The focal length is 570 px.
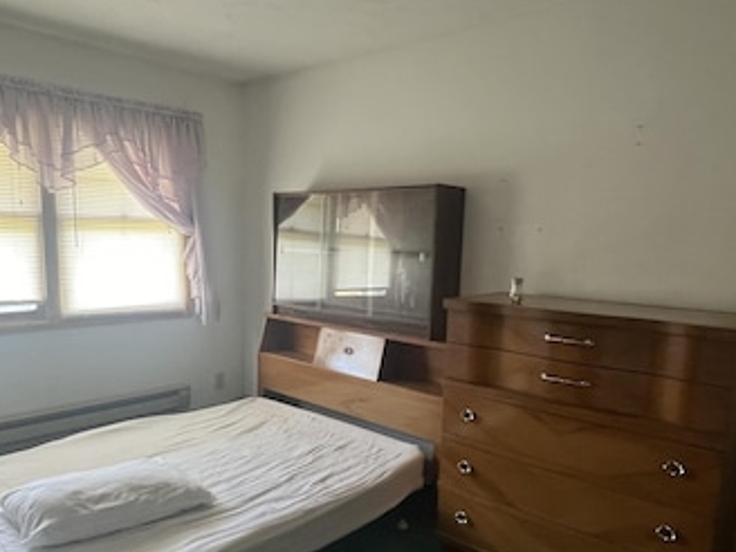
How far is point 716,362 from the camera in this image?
1.75m

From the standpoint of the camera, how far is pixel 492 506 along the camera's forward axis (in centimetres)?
220

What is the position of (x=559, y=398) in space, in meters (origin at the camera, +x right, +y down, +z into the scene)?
(0.68, 0.45, 2.04)

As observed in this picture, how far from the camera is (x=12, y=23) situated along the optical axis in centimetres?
286

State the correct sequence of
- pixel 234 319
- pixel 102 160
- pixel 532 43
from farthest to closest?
pixel 234 319 > pixel 102 160 > pixel 532 43

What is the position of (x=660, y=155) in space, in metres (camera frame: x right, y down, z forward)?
(1.13, -0.45, 2.33)

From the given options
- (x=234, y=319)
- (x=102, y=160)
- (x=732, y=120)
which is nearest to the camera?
(x=732, y=120)

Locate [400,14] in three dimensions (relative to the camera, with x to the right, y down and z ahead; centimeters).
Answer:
(14, -117, 273)

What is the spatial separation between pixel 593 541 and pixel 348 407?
1.44 meters

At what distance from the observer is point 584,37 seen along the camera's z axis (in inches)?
99.1

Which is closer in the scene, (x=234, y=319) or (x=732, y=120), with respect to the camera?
(x=732, y=120)

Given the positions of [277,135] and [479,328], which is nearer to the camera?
[479,328]

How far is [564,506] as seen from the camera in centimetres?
202

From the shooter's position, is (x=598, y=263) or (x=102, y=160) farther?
(x=102, y=160)

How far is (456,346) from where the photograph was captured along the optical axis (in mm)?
2306

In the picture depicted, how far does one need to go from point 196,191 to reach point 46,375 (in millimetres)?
1384

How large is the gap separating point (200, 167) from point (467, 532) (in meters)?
2.63

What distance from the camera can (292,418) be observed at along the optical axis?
10.0ft

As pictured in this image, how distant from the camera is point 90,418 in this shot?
3229mm

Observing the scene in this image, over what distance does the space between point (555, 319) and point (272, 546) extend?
4.19 ft

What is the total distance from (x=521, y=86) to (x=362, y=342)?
1470mm

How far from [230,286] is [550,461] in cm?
255

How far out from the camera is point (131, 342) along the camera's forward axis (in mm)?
3424
